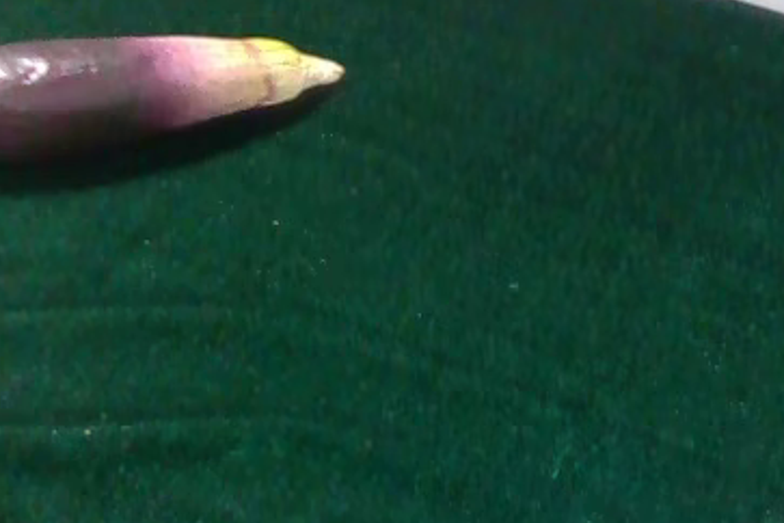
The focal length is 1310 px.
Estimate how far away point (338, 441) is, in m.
0.466
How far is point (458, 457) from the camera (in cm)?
46.6
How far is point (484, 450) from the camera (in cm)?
47.0
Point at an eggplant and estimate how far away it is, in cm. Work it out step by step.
Location: (26, 100)
Opposite edges: (123, 38), (133, 139)
Span in pixels = √((133 - 123)² + (139 - 38)²) = 101 px
Actual span ≈ 4.1 cm
Depth = focal length · actual span / span in pixels = 1310 · 4.1 / 101 = 53.2 cm
